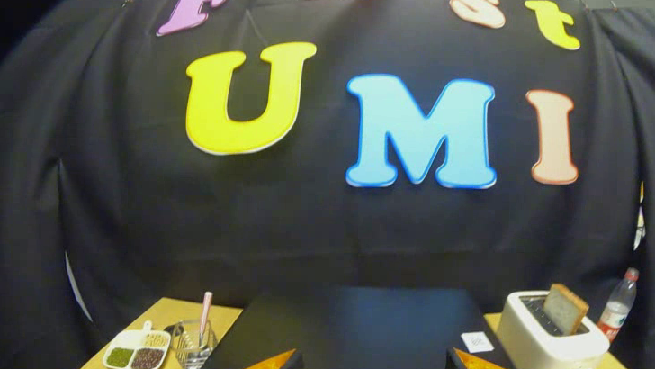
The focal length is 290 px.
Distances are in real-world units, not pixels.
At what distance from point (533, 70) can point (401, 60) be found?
0.386 meters

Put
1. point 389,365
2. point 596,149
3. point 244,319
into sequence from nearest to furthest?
point 389,365
point 244,319
point 596,149

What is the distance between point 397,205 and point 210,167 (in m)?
0.445

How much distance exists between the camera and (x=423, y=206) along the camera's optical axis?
2.062 feet

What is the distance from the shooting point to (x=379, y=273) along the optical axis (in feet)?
2.075

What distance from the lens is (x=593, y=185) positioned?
0.563 m

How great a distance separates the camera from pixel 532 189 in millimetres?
606

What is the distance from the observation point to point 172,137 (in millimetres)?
655

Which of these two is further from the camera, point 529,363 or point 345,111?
point 345,111

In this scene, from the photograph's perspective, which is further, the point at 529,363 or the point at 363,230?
the point at 363,230

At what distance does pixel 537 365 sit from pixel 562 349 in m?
0.047

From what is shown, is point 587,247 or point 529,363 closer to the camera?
point 529,363

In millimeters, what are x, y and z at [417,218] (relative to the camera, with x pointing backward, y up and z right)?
(-629, -85, 203)

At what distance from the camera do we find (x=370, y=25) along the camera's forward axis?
2.127 feet

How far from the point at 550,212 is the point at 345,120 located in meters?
0.595

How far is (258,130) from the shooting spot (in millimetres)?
648

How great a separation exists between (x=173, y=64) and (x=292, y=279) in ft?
2.490

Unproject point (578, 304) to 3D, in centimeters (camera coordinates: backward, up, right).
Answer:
(-27.1, -18.9, 36.9)

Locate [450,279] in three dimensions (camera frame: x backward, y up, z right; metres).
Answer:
(-0.618, -0.258, 0.294)

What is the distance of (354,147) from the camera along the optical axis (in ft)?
2.102

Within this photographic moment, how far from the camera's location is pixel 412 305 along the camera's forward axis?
13.39 inches

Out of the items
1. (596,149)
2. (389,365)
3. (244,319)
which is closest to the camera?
(389,365)

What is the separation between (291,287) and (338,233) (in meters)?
0.249
